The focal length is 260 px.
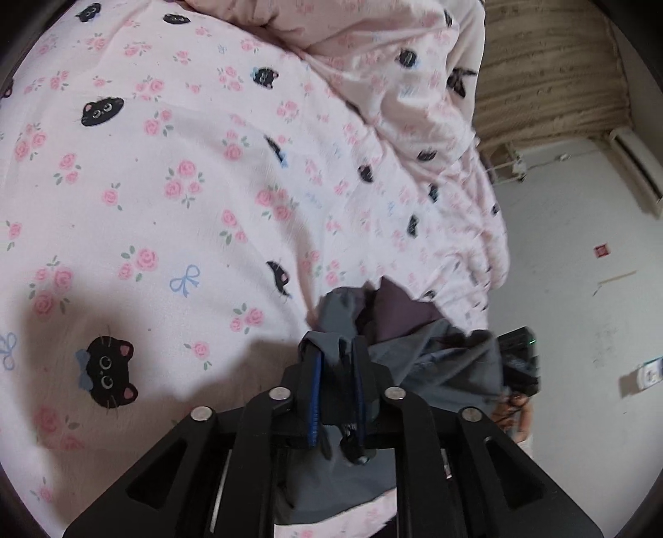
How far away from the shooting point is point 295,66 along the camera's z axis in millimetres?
215

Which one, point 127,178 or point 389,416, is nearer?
point 389,416

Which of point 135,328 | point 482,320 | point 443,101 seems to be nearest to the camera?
point 135,328

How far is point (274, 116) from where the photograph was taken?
0.679ft

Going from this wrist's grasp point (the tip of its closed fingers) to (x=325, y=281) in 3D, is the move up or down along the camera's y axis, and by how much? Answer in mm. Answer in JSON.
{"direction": "up", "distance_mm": 34}

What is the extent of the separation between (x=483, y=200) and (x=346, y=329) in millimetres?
566

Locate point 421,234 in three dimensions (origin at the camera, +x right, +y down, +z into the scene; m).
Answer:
(0.141, -0.072, 0.382)

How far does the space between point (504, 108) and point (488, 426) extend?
2.278 meters

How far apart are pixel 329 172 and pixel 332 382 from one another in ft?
0.686

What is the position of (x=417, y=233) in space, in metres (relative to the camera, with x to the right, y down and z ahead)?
(0.132, -0.073, 0.375)

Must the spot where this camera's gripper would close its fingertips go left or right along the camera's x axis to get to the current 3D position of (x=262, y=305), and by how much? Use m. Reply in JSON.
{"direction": "left", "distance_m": 0.042}

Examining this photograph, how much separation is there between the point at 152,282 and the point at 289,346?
9.3cm

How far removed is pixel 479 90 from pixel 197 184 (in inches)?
84.67

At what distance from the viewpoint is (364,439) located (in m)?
0.069

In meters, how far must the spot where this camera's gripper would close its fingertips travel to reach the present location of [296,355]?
0.041

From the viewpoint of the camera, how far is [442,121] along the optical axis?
28.4cm

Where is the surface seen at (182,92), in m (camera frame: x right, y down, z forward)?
(-0.113, -0.142, 0.128)

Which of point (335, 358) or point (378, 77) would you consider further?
point (378, 77)

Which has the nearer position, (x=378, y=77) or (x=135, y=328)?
(x=135, y=328)

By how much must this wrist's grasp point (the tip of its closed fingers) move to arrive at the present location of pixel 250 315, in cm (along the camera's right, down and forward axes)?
(-4.8, -1.4, 1.3)

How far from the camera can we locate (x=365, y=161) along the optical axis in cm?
28.5

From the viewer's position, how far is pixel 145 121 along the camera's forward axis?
104 millimetres

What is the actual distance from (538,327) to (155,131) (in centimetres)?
176.9

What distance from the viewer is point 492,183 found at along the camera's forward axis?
5.833ft

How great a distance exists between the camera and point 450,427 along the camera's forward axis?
0.219 ft

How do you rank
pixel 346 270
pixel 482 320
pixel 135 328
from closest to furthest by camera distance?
pixel 135 328 < pixel 346 270 < pixel 482 320

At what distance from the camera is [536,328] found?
1165mm
